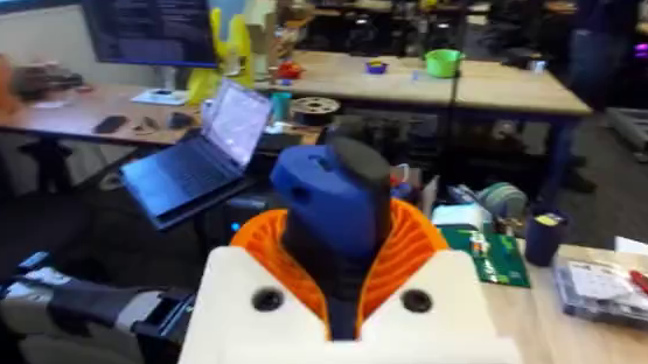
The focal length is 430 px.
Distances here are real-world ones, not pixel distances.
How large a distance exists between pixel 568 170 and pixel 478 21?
13.652ft

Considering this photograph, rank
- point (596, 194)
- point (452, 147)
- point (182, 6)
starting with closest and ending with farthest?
point (182, 6) → point (452, 147) → point (596, 194)

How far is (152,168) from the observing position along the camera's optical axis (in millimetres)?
1172

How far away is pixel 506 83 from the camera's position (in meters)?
2.465

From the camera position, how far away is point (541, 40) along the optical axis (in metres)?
5.430

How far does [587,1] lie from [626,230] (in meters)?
1.382

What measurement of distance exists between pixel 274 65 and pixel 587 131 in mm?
2942

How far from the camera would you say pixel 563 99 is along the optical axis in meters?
2.209

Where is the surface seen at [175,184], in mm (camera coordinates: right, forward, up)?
(-376, 1090, -7)

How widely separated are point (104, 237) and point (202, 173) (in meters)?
1.480

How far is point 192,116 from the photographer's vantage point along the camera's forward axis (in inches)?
70.97

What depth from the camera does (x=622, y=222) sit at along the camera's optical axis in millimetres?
2504

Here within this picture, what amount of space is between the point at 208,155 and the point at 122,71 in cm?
197.2

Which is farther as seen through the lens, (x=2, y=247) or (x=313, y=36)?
(x=313, y=36)

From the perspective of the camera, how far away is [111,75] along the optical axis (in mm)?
2721

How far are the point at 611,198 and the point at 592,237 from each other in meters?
0.559

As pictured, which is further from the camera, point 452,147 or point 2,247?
point 452,147

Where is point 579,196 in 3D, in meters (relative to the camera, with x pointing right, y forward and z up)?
(1.668, 2.763, -0.095)

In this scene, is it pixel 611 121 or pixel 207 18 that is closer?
pixel 207 18

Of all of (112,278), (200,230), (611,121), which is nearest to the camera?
(200,230)

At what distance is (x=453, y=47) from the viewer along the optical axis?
2.981 meters

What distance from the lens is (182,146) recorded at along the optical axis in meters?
1.285

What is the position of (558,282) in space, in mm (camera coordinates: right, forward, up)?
(412, 744, -177)
